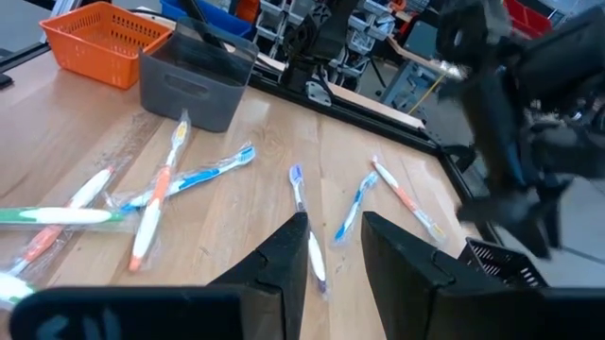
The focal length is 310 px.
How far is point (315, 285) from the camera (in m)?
0.318
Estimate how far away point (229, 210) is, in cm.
34.6
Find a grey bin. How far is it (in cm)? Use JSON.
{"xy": [198, 91], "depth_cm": 39.6}
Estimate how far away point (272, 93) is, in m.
0.603
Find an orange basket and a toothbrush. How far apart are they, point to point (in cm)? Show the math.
Orange basket: pixel (99, 34), depth ~ 48.7 cm
Toothbrush: pixel (429, 225), depth ~ 48.2 cm
Gap across the image ~ 60.9 cm
Depth gap = 48.7 - 48.2 = 0.5 cm
Total distance = sqrt(gap across the image**2 + depth gap**2) = sqrt(60.9**2 + 0.5**2) = 60.9 cm
